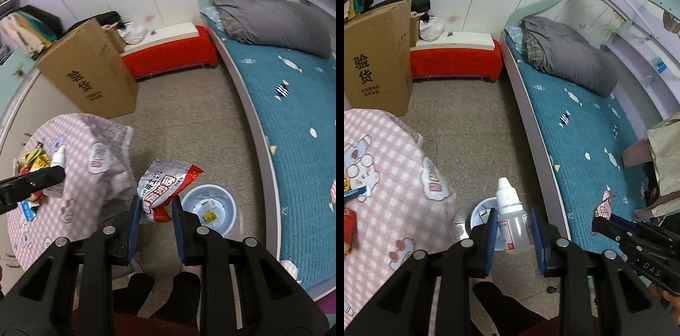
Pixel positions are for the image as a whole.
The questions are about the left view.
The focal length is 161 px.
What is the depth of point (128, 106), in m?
1.269
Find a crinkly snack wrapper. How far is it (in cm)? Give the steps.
Location: (163, 192)
Edge pixels: (145, 214), (181, 161)
Size in the image = √((181 − 145)² + (214 − 161)²) = 64 px
Actual size ≈ 4.9 cm
Depth = focal length × actual size ÷ size in the image = 161 × 4.9 ÷ 64 = 12.3 cm
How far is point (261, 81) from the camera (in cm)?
56.9
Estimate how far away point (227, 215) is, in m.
0.727
